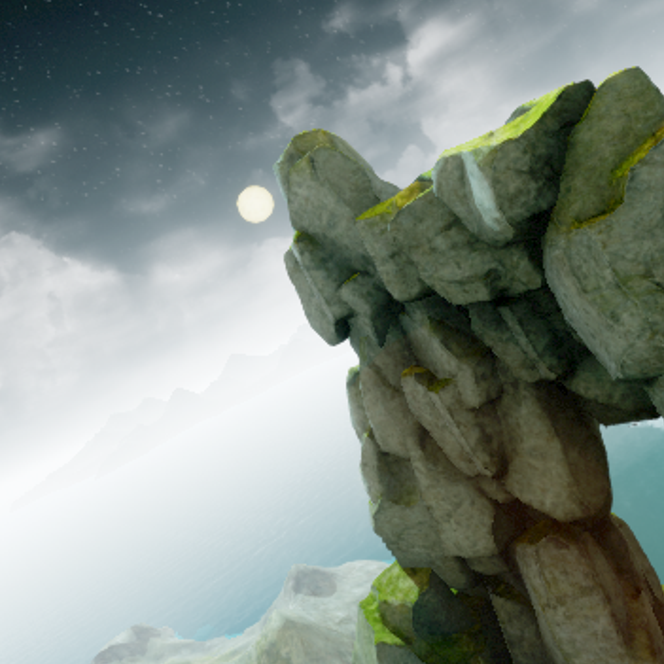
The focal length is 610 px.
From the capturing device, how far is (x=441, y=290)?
14033 millimetres

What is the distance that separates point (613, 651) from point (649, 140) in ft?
42.6

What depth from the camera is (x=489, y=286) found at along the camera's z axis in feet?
43.5

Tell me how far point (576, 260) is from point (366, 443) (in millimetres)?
10030

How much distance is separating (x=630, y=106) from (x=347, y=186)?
26.3 feet

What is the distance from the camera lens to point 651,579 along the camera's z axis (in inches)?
802

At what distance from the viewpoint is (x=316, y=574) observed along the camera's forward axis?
204ft

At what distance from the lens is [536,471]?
620 inches

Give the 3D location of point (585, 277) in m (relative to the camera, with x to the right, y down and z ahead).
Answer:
(4.33, -0.95, 10.39)

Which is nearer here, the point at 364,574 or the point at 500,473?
the point at 500,473

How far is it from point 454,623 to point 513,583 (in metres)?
2.31

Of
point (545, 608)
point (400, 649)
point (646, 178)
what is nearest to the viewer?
point (646, 178)

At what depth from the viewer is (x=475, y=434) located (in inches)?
625

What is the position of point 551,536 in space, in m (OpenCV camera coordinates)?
(5.98, 5.55, 16.58)

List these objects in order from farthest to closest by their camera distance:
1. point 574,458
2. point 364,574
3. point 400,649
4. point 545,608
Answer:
point 364,574, point 400,649, point 545,608, point 574,458

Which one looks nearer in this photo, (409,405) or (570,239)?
(570,239)

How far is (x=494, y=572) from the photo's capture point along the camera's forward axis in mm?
18461

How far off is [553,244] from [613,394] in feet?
14.8

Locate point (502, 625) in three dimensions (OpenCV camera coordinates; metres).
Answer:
(5.14, 8.82, 18.34)

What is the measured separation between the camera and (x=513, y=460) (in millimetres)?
16036

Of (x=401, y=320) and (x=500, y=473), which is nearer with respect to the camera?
(x=500, y=473)

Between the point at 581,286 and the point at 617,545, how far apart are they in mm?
10193

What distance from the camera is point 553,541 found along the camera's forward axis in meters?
16.6
